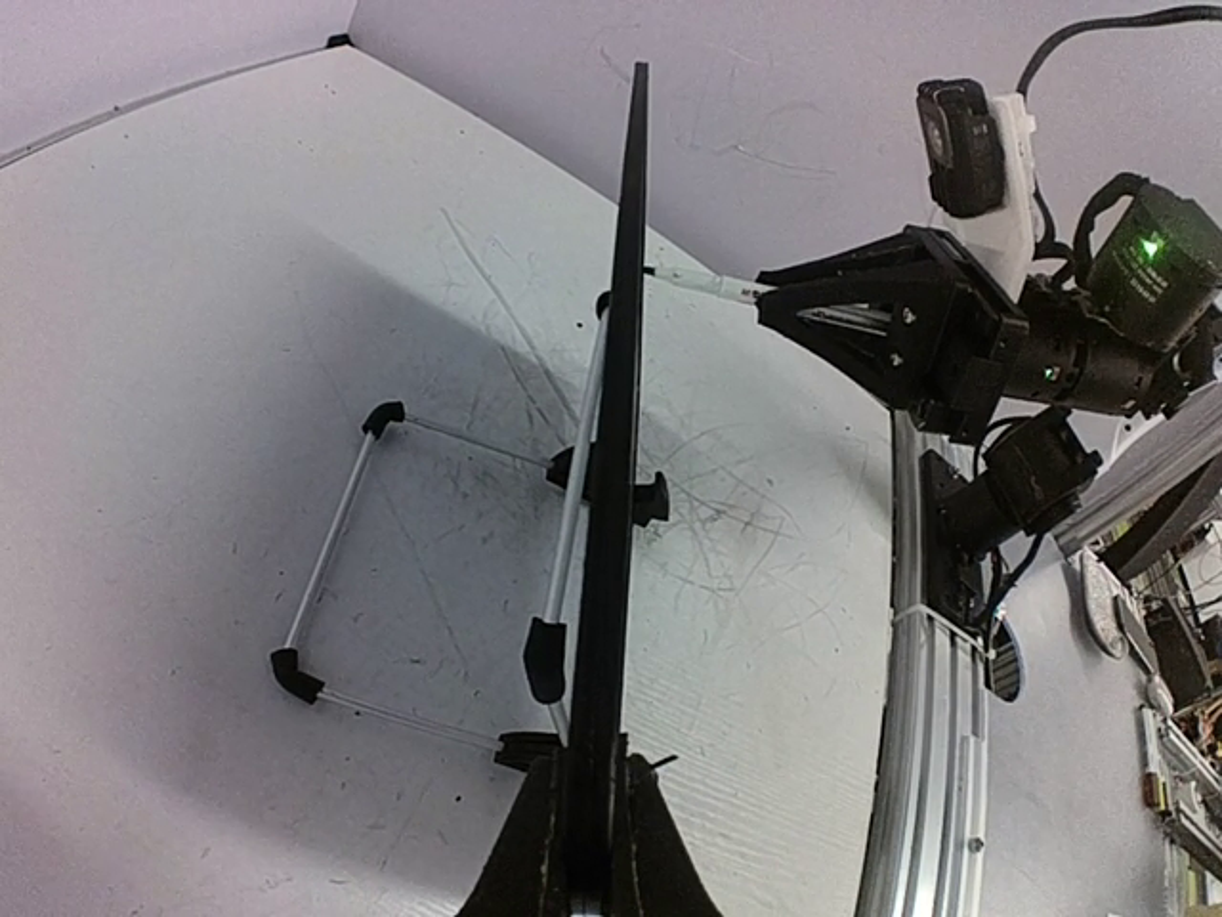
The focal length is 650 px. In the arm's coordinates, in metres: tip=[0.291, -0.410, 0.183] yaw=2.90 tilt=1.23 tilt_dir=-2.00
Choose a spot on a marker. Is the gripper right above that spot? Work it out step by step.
Marker: pixel (728, 287)
Where the gripper would land: (387, 855)
Gap right in the image ~ 0.073 m
Gap up in the image ~ 0.209 m
Image right, in the arm's axes = (cos(yaw), sin(yaw)) = (cos(2.90), sin(2.90)) = (-0.971, 0.239)
Image up, in the arm's axes = (-sin(yaw), cos(yaw)) = (-0.239, -0.971)
Move = gap right * image right + gap up * image up = 0.073 * (-0.971, 0.239) + 0.209 * (-0.239, -0.971) = (-0.121, -0.185) m
New position = tip + move = (0.291, -0.410) + (-0.121, -0.185) = (0.170, -0.595) m
Distance to move = sqrt((-0.121)**2 + (-0.185)**2) = 0.221 m
Lined up (within 0.02 m)? 0.221 >= 0.02, so no
